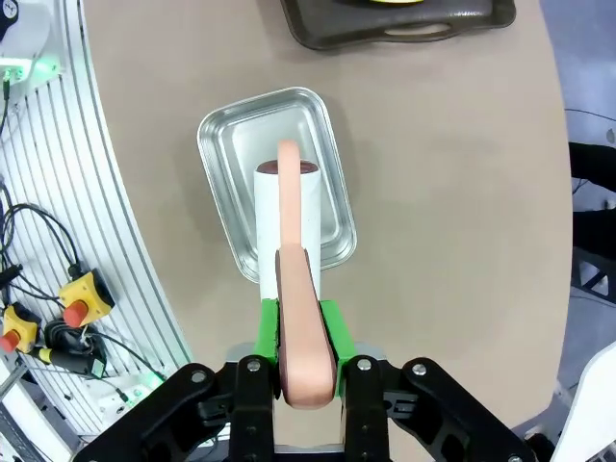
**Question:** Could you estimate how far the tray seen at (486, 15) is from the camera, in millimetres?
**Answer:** 340 mm

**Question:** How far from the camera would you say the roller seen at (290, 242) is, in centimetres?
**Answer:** 17.9 cm

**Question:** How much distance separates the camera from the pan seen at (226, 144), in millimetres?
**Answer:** 349 mm

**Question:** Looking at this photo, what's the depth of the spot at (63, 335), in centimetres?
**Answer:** 56.8 cm

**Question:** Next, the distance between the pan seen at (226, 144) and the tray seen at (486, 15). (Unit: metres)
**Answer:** 0.361 m

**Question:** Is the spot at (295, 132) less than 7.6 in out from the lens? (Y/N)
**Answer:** N

